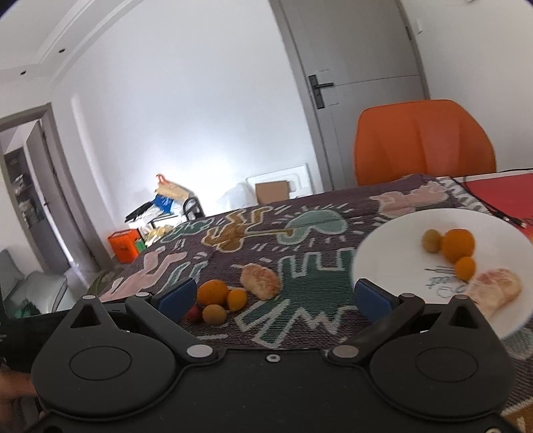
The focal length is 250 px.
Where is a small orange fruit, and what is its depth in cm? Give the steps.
Location: (212, 292)
Edge pixels: (213, 279), (213, 304)
Apparent size = 304 - 279 = 25 px
Actual size ~ 3.0 cm
Depth = focal length * actual size / apparent size = 250 * 3.0 / 25 = 30.0 cm
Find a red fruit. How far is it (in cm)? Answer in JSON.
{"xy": [195, 316], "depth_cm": 26.5}
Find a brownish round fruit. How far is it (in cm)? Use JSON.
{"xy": [213, 314], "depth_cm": 25.6}
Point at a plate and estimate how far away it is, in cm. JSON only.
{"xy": [391, 257], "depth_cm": 25.1}
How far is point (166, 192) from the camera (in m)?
1.86
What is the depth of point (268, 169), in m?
1.77
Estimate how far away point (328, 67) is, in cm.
136.9
